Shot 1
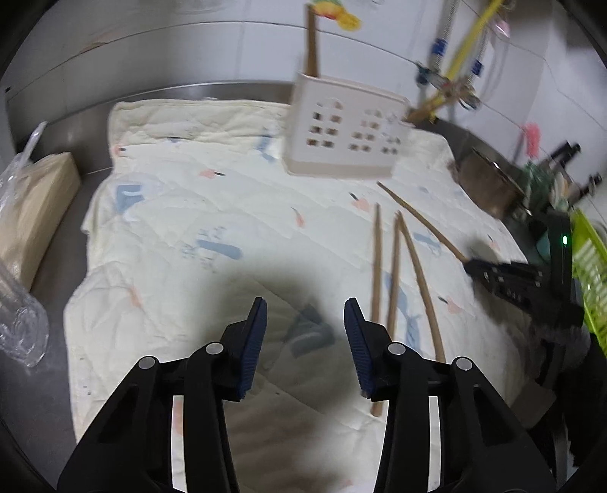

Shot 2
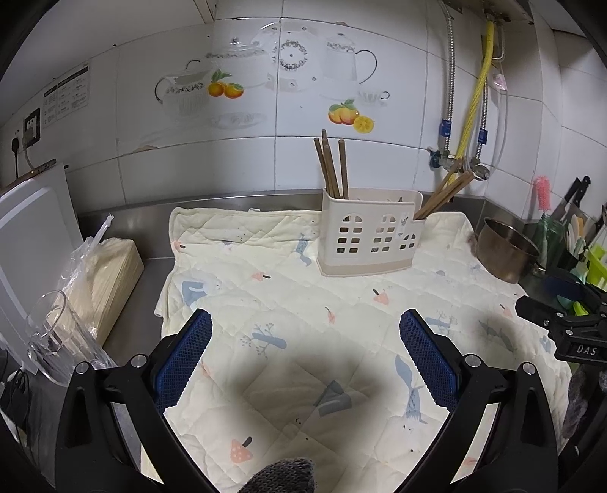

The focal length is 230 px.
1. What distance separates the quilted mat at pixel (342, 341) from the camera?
That's 11.4 inches.
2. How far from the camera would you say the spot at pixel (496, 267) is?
Around 15.8 inches.
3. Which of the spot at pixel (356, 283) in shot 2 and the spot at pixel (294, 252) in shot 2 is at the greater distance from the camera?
The spot at pixel (294, 252) in shot 2 is farther.
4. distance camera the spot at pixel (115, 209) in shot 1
That's 8.1 inches.
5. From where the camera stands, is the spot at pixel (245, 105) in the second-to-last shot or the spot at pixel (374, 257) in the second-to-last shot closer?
The spot at pixel (374, 257) in the second-to-last shot sits closer.
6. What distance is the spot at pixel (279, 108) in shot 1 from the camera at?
It's about 13.1 inches away.
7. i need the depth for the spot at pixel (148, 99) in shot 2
11.7 inches, roughly.
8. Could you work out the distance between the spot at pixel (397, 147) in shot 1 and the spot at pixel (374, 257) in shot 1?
roughly 8.2 inches
